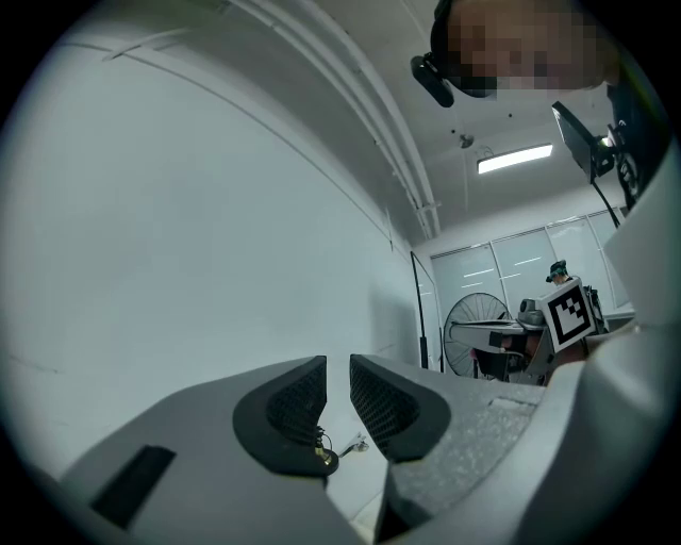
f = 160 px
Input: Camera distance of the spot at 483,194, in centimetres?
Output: 236 centimetres
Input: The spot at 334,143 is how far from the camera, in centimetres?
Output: 136 centimetres
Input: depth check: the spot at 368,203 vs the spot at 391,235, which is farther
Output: The spot at 391,235
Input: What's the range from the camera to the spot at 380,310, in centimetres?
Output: 115 centimetres
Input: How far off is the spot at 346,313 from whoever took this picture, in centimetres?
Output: 81 centimetres
